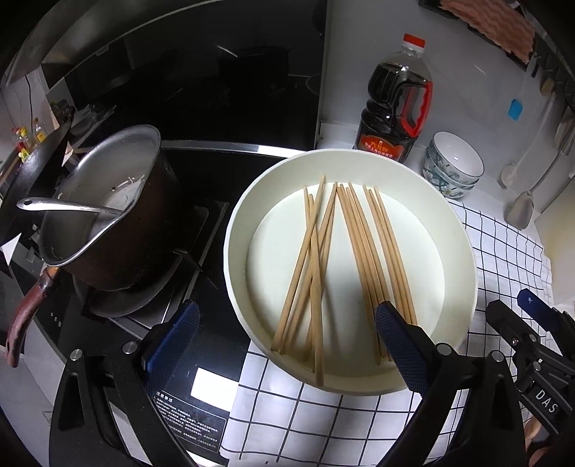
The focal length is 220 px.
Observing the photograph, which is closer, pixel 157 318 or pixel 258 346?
pixel 258 346

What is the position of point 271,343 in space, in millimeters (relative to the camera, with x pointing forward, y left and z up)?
(200, 16, -102)

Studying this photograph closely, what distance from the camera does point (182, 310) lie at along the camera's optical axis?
3.47 inches

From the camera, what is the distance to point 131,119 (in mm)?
365

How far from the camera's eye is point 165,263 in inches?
8.81

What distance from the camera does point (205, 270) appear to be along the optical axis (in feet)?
0.890

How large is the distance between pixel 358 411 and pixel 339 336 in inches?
3.94

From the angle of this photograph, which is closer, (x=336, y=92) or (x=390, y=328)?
(x=390, y=328)

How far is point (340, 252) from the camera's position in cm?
26.1

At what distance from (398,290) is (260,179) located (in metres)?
0.206

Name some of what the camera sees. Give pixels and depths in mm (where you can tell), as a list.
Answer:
- black stove (201, 169): 373 mm
- metal pot (108, 216)
- wide white plate (234, 230): 218 mm

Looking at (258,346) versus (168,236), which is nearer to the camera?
(258,346)

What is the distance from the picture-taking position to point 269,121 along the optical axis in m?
0.339

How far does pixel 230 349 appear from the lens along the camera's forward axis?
22.3 cm

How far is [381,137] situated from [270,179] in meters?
0.183

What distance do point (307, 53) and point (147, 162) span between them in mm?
265

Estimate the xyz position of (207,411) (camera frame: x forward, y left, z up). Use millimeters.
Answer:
(184, 91, -195)

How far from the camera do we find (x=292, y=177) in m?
0.282
